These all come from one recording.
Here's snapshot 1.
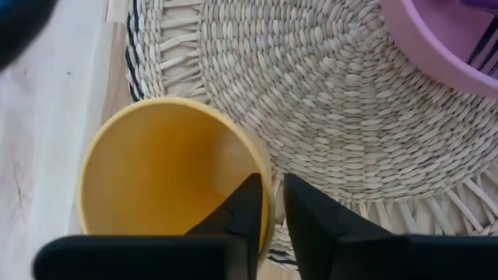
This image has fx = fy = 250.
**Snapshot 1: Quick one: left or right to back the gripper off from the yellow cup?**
Right.

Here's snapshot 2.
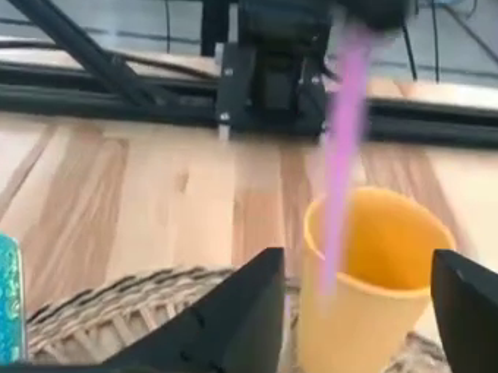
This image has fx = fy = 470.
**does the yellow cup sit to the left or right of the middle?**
Right.

